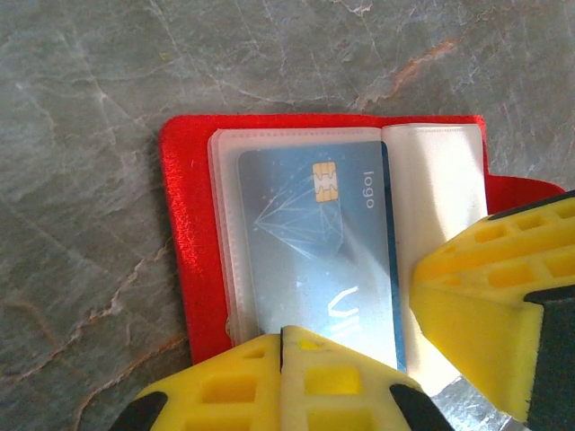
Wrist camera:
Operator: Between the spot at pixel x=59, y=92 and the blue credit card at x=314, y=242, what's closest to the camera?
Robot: The spot at pixel x=59, y=92.
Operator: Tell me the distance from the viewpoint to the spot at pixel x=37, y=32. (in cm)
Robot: 7.3 centimetres.
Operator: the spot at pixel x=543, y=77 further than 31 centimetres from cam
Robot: Nope.
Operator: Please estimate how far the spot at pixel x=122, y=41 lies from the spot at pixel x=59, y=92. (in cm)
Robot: 1.9 centimetres.
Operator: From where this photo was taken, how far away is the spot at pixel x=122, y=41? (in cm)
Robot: 8.2 centimetres.
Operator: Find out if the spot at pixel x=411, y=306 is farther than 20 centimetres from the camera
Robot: Nope.
